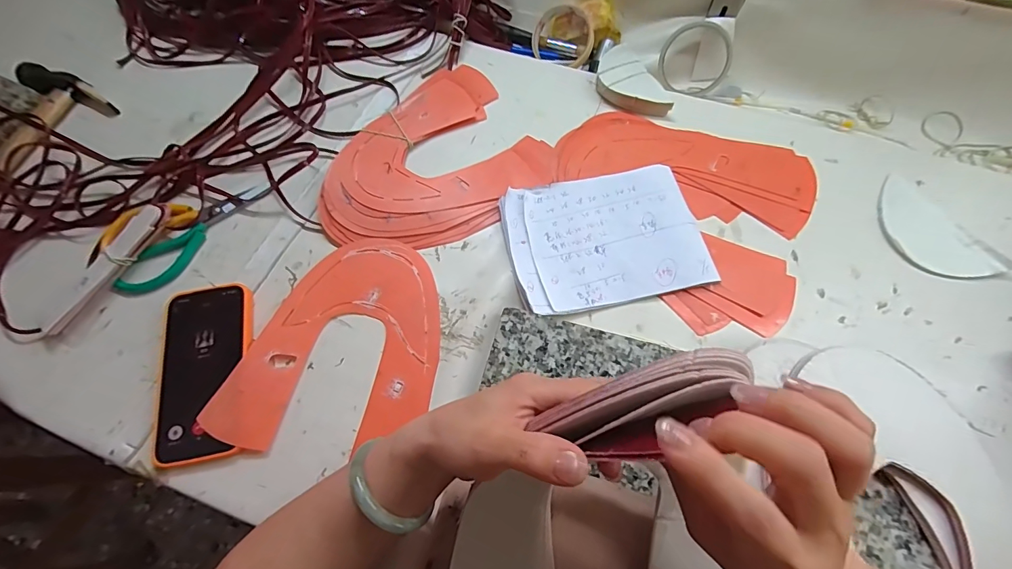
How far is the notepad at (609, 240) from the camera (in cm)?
45.2
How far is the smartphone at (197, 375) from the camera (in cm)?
40.4
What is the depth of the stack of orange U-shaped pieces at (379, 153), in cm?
49.4
